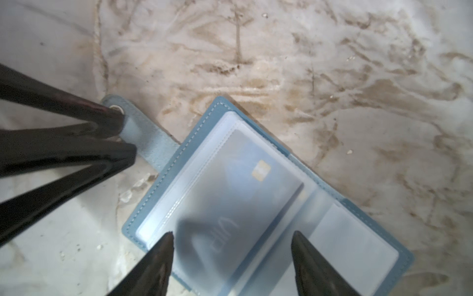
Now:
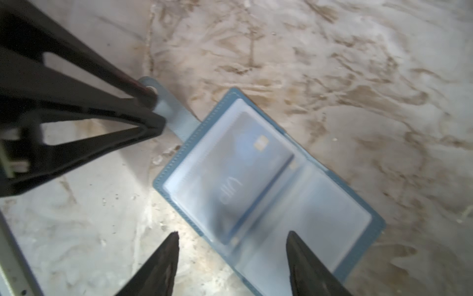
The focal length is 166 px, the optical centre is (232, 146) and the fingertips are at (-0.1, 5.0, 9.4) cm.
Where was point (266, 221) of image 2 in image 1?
[270, 266]
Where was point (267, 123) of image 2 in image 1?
[267, 142]
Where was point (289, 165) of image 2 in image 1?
[297, 197]
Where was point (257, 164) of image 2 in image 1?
[256, 199]
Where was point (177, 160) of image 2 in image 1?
[152, 198]
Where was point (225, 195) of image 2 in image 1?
[216, 241]
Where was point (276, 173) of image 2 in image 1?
[281, 208]
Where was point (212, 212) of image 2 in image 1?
[202, 263]
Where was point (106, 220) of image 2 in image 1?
[68, 278]
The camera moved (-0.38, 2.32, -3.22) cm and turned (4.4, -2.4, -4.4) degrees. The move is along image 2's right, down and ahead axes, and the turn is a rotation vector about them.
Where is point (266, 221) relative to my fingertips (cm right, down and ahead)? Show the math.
In image 1: (270, 266)
Lens distortion: small
Corrected for the turn = (270, 266) rotated by (-4.4, 2.4, 4.4) degrees = (269, 291)
Shift in y = 291 − 221 = 70 px
Pixels from centre = 291 − 146 = 145 px
Depth = (focal length × move down − pixels from centre × move ahead) ÷ shift = (166 × 2.32 − 145 × (-3.22)) ÷ 70 = (385.12 − (-466.9)) ÷ 70 = 852.02 ÷ 70 = 12.2 cm
Right of the camera ≈ 2.4 cm
Down from the camera ≈ 5.2 cm
From the fingertips = (right, down, depth) − fingertips = (2.4, 5.2, 12.2) − (-0.1, 5.0, 9.4) = (2.5, 0.2, 2.8) cm
Between the fingers? no
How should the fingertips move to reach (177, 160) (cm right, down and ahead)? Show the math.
In image 1: (152, 198)
Lens distortion: small
Corrected for the turn = (152, 198) rotated by (-4.4, 2.4, 4.4) degrees = (154, 205)
Shift in y = 205 − 160 = 45 px
Pixels from centre = 205 − 146 = 59 px
Depth = (focal length × move down − pixels from centre × move ahead) ÷ shift = (166 × 2.32 − 59 × (-3.22)) ÷ 45 = (385.12 − (-189.98)) ÷ 45 = 575.1 ÷ 45 = 12.8 cm
Right of the camera = (x − centre x) × depth ÷ focal length = (177 − 232) × 12.8 ÷ 166 = -4.2 cm
Down from the camera = (y − centre y) × depth ÷ focal length = (160 − 146) × 12.8 ÷ 166 = 1.1 cm
From the fingertips = (right, down, depth) − fingertips = (-4.2, 1.1, 12.8) − (-0.1, 5.0, 9.4) = (-4.1, -3.9, 3.4) cm
Between the fingers? no
